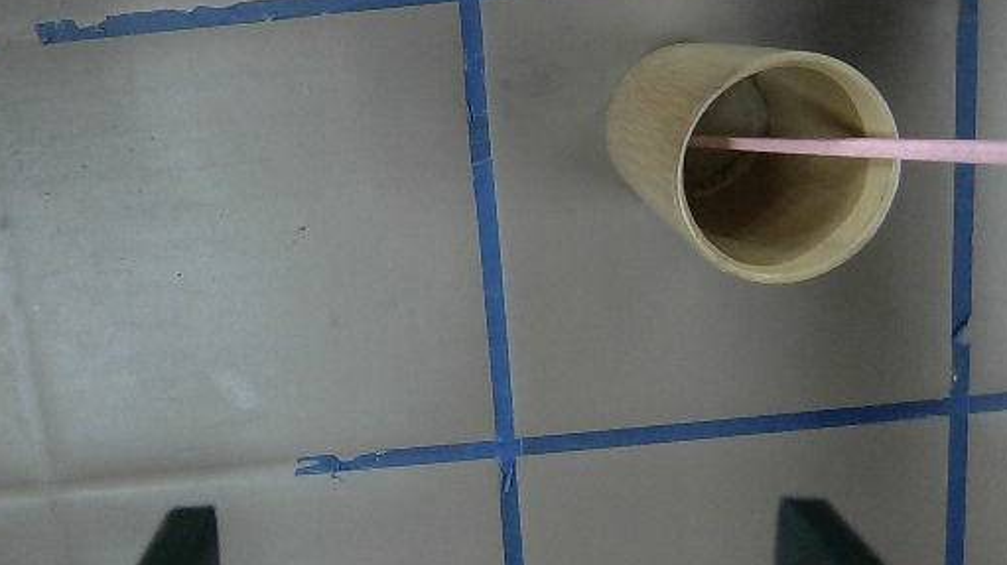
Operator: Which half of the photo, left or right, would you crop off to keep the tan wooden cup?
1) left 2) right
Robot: 1
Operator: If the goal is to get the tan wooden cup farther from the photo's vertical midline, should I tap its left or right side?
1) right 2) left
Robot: 2
